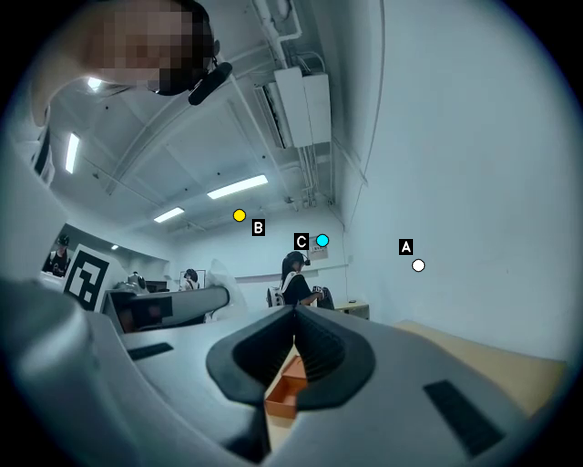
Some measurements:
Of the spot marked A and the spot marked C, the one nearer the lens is the spot marked A.
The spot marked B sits 12.0 ft from the camera.
